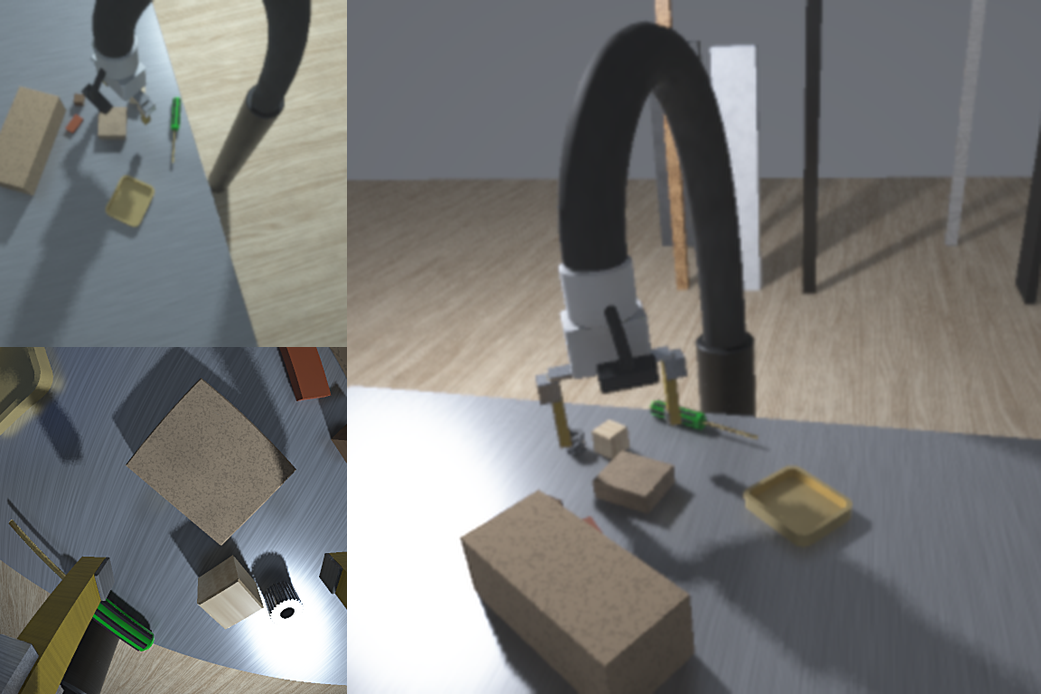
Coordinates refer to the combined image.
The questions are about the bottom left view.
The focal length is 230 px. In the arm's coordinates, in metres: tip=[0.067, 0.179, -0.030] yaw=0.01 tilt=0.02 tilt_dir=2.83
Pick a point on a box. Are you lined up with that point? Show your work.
Box: pixel (211, 462)
Where the gripper would land: (215, 532)
Error right in the picture ≈ -0.005 m
Error up in the picture ≈ 0.048 m
Picture right, in the arm's axes = (cos(yaw), sin(yaw)) = (cos(0.01), sin(0.01)) = (1.000, 0.010)
Picture up, in the arm's axes = (-sin(yaw), cos(yaw)) = (-0.010, 1.000)
Move = error right × picture right + error up × picture up = -0.005 × (1.000, 0.010) + 0.048 × (-0.010, 1.000) = (-0.005, 0.048) m
Target = tip + move = (0.067, 0.179) + (-0.005, 0.048) = (0.062, 0.227) m
Distance to move = √((-0.005)² + 0.048²) = 0.048 m
Lined up (within 0.02 m)? 0.048 ≥ 0.02, so no
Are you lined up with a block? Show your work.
Block: pixel (229, 593)
Where the gripper would land: (215, 532)
Error right in the picture ≈ 0.007 m
Error up in the picture ≈ -0.026 m
Picture right, in the arm's axes = (cos(yaw), sin(yaw)) = (cos(0.01), sin(0.01)) = (1.000, 0.010)
Picture up, in the arm's axes = (-sin(yaw), cos(yaw)) = (-0.010, 1.000)
Move = error right × picture right + error up × picture up = 0.007 × (1.000, 0.010) + (-0.026) × (-0.010, 1.000) = (0.007, -0.026) m
Target = tip + move = (0.067, 0.179) + (0.007, -0.026) = (0.074, 0.153) m
Distance to move = √(0.007² + (-0.026)²) = 0.027 m
Lined up (within 0.02 m)? 0.027 ≥ 0.02, so no
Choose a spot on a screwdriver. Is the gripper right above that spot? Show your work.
Screwdriver: pixel (106, 609)
Where the gripper would land: (215, 532)
Error right in the picture ≈ -0.083 m
Error up in the picture ≈ -0.058 m
Picture right, in the arm's axes = (cos(yaw), sin(yaw)) = (cos(0.01), sin(0.01)) = (1.000, 0.010)
Picture up, in the arm's axes = (-sin(yaw), cos(yaw)) = (-0.010, 1.000)
Move = error right × picture right + error up × picture up = -0.083 × (1.000, 0.010) + (-0.058) × (-0.010, 1.000) = (-0.082, -0.059) m
Target = tip + move = (0.067, 0.179) + (-0.082, -0.059) = (-0.015, 0.120) m
Distance to move = √((-0.082)² + (-0.059)²) = 0.101 m
Lined up (within 0.02 m)? 0.101 ≥ 0.02, so no
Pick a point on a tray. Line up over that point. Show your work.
Tray: pixel (5, 385)
Where the gripper would land: (215, 532)
Error right in the picture ≈ -0.158 m
Error up in the picture ≈ 0.120 m
Picture right, in the arm's axes = (cos(yaw), sin(yaw)) = (cos(0.01), sin(0.01)) = (1.000, 0.010)
Picture up, in the arm's axes = (-sin(yaw), cos(yaw)) = (-0.010, 1.000)
Move = error right × picture right + error up × picture up = -0.158 × (1.000, 0.010) + 0.120 × (-0.010, 1.000) = (-0.159, 0.118) m
Target = tip + move = (0.067, 0.179) + (-0.159, 0.118) = (-0.092, 0.297) m
Distance to move = √((-0.159)² + 0.118²) = 0.198 m
Lined up before moving (within 0.02 m)? 0.198 ≥ 0.02, so no
